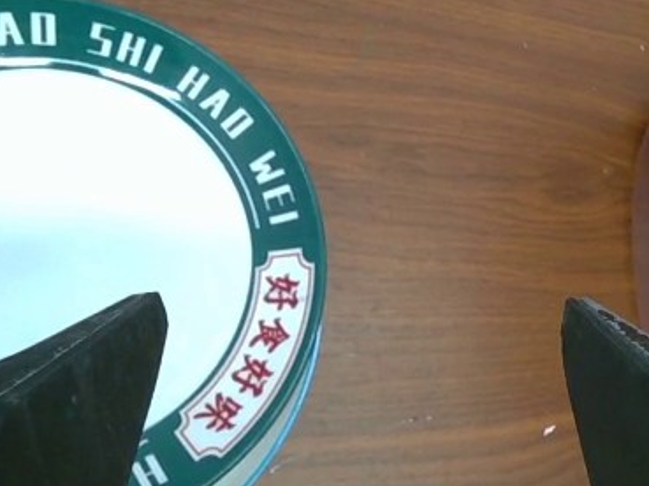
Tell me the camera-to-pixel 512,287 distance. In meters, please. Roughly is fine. 0.37 meters or so.
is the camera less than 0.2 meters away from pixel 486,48 no
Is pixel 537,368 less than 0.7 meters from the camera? yes
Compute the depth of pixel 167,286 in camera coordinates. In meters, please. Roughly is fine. It's about 0.28 meters away.
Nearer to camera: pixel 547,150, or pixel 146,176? Pixel 146,176 is closer.
